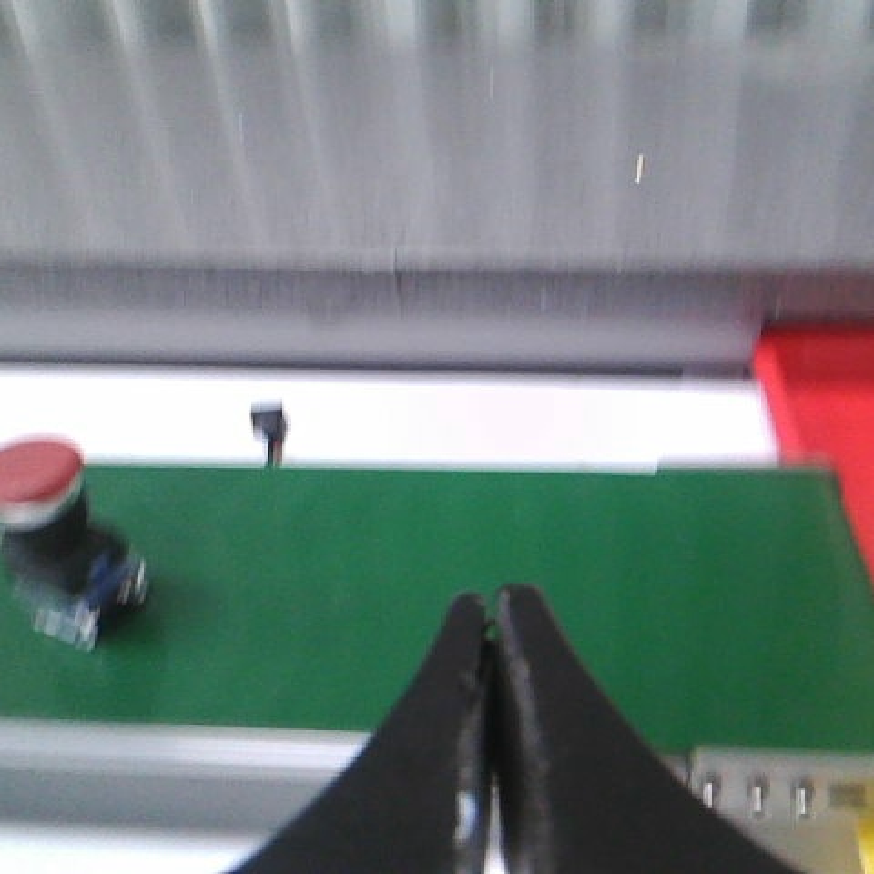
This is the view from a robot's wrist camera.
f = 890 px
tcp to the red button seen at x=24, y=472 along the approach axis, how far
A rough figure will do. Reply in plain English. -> 7 in forward.
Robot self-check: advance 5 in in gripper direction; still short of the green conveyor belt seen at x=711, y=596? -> yes
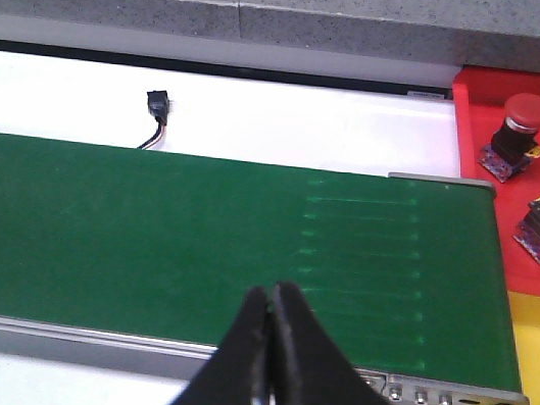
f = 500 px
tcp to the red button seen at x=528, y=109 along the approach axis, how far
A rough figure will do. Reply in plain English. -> 12 in forward.
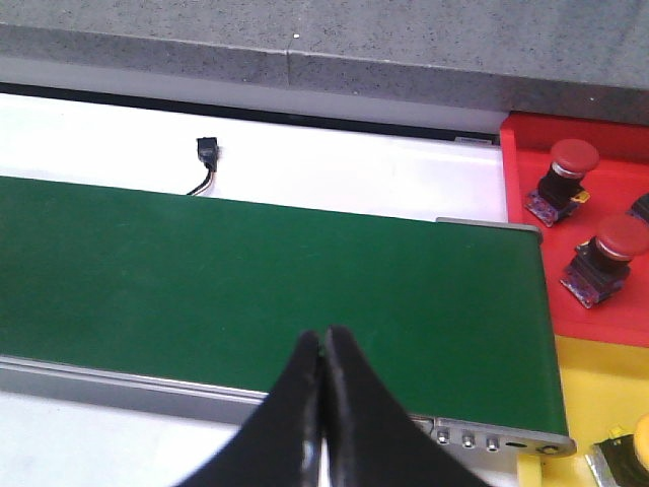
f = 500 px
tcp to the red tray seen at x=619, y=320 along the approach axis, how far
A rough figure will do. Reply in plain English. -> 10 in forward.
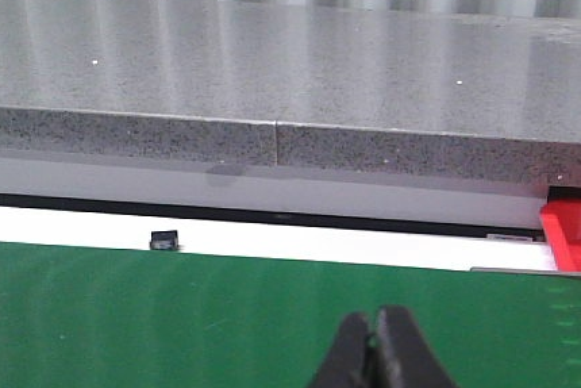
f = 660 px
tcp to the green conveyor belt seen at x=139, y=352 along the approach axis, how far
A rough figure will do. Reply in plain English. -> 6 in forward.
